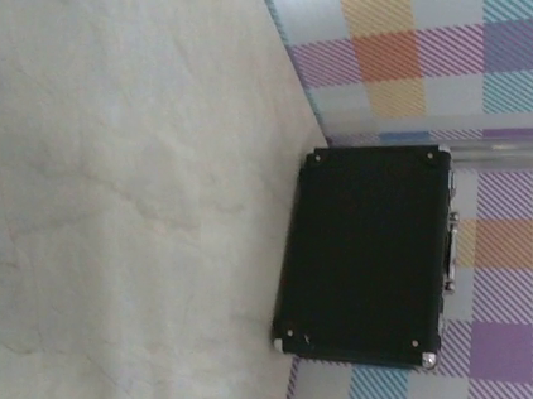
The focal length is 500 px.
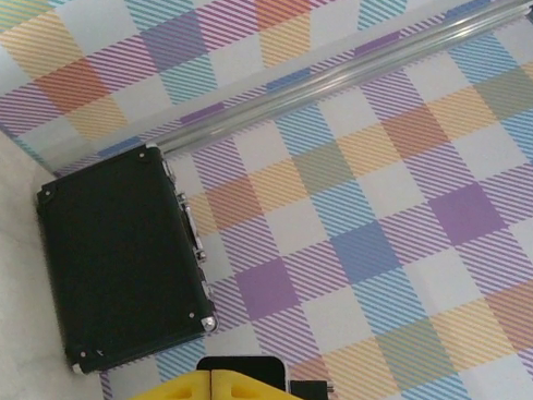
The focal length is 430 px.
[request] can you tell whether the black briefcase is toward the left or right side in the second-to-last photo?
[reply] right
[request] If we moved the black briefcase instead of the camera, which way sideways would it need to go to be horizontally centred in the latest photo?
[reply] right
